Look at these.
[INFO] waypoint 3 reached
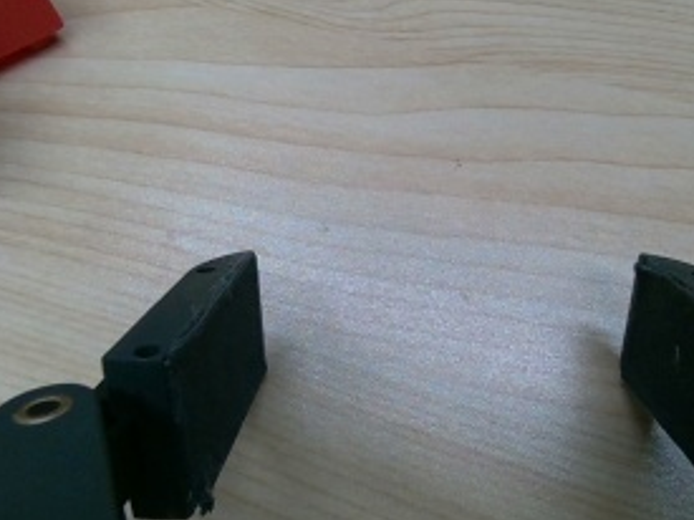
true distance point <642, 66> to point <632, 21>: 1.8 cm
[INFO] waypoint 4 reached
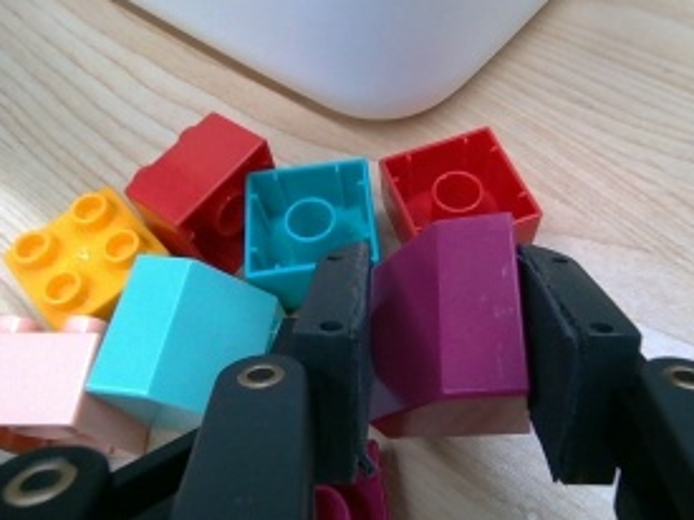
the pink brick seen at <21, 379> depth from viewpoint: 11.4 cm
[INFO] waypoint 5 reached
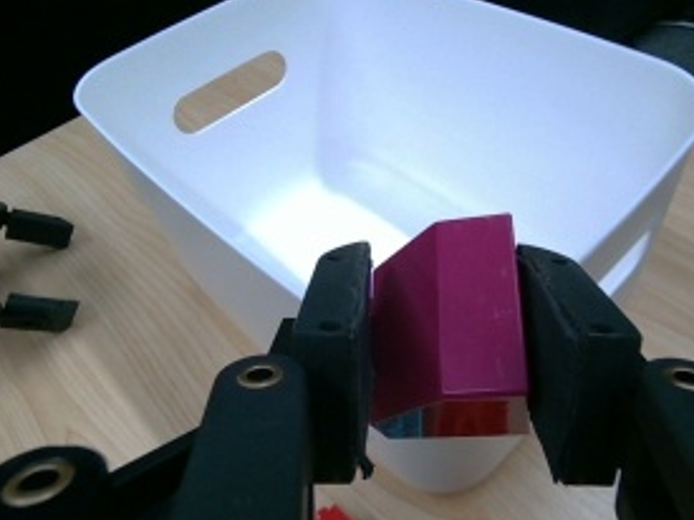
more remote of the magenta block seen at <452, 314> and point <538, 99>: Point <538, 99>
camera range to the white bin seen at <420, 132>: 37.2 cm
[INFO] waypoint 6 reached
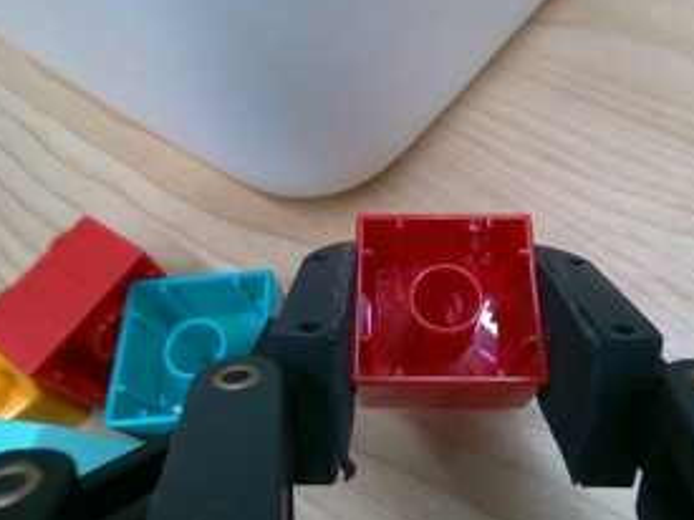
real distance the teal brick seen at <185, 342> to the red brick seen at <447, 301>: 5.7 cm
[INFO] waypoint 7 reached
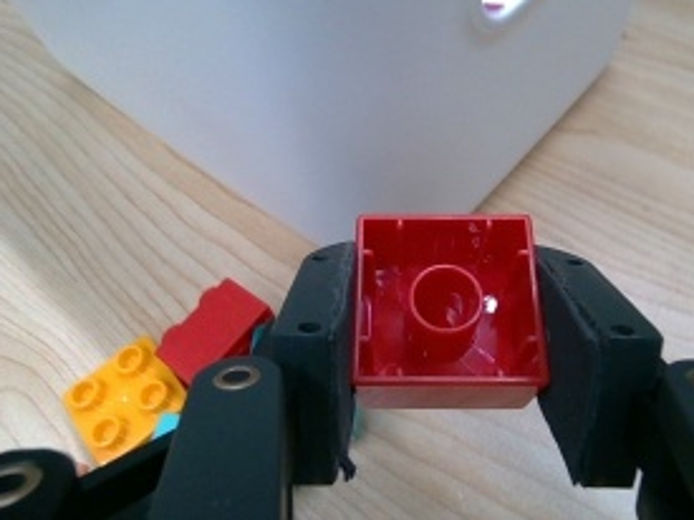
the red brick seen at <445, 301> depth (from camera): 9.8 cm
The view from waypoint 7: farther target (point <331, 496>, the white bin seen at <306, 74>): Point <331, 496>
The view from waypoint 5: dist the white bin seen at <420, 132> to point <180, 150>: 15.4 cm
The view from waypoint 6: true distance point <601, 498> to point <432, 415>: 3.9 cm
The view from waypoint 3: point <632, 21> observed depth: 14.6 cm
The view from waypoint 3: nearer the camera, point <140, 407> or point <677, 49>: Point <140, 407>
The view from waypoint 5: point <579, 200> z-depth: 29.3 cm
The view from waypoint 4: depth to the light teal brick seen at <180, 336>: 11.7 cm
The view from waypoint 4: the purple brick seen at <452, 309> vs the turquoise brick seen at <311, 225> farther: The turquoise brick
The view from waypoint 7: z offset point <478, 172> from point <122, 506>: 11.2 cm
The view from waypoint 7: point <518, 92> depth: 16.4 cm
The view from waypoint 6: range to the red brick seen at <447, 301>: 10.0 cm
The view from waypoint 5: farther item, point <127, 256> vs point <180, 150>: Point <127, 256>
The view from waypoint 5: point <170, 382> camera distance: 33.8 cm
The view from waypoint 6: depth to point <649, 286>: 12.6 cm
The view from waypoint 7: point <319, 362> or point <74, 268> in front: Point <319, 362>
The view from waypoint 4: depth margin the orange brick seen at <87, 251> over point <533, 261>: 5.5 cm
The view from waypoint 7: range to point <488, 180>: 18.8 cm
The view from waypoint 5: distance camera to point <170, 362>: 34.9 cm
